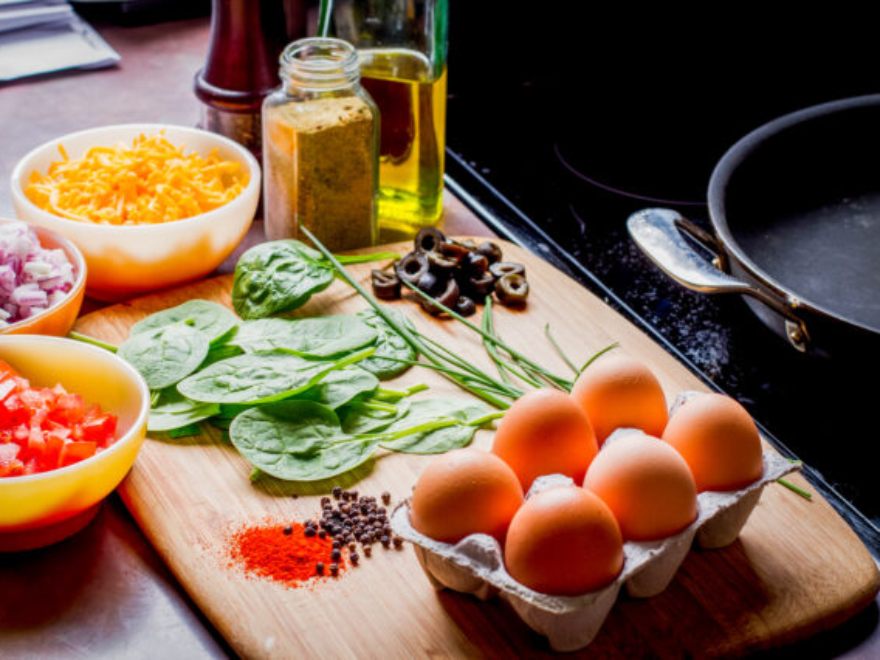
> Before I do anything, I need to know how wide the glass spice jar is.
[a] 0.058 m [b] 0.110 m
a
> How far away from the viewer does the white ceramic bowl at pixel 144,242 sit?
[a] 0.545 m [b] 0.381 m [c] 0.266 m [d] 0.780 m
d
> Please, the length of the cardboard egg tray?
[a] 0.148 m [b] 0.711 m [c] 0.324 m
a
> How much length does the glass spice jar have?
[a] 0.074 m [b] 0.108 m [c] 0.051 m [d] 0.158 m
b
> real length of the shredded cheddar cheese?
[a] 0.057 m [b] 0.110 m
b
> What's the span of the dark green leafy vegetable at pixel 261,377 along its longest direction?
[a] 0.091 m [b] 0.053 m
a
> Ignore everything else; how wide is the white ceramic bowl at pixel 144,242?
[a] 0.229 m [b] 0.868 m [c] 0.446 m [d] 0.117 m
d
